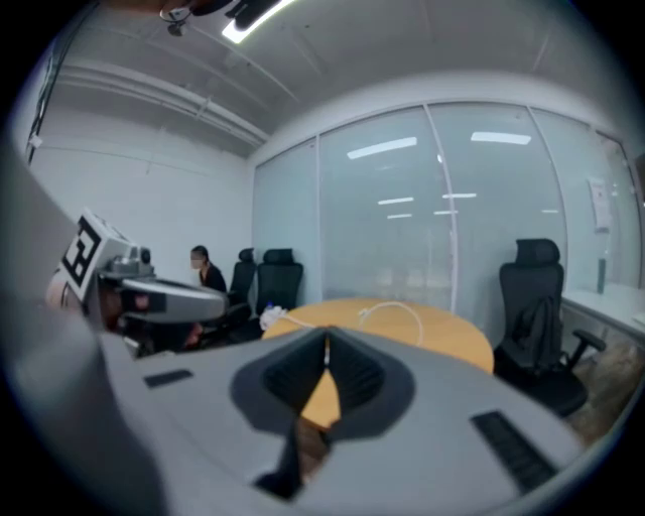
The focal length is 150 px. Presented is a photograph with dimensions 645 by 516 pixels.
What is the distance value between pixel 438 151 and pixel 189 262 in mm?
2639

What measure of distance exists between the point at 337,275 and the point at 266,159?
5.853 feet

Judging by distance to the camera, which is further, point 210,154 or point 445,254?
point 210,154

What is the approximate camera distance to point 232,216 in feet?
6.116

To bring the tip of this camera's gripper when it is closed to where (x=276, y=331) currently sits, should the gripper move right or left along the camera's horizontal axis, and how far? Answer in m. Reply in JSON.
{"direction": "left", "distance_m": 0.216}

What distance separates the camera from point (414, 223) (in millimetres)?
999

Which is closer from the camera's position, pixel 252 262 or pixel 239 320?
pixel 239 320

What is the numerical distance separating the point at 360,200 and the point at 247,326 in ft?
4.949

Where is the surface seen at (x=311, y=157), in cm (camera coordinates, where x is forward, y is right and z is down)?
(144.3, -14.3, -102.6)

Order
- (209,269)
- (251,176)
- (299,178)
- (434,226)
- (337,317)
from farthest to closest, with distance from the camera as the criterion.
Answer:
(251,176)
(299,178)
(209,269)
(434,226)
(337,317)

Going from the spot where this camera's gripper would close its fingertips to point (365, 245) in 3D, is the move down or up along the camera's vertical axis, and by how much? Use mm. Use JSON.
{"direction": "up", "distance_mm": 128}

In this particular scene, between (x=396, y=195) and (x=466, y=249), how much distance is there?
0.637 meters

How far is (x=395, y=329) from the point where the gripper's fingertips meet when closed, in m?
0.681

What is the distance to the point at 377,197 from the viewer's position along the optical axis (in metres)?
1.133

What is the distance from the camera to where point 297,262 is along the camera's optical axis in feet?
4.935

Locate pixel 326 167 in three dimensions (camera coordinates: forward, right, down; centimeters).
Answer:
(136.3, 0.5, -84.8)

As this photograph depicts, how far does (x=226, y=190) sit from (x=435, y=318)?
101.49 inches

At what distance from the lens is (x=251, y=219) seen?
196.0 centimetres

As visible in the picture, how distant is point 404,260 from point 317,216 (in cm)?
84.8

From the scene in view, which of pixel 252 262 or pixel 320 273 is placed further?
pixel 252 262

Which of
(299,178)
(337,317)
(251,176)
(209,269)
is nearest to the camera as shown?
(337,317)

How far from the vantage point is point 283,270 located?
148.3 centimetres

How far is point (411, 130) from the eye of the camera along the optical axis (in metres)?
0.942

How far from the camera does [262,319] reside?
1.241m

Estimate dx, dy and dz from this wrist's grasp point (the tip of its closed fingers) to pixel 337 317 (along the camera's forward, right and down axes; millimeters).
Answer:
(688, 71, 294)

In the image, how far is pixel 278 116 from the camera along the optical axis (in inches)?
67.73

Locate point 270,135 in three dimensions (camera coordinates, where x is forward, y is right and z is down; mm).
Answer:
(1787, -790, -1718)
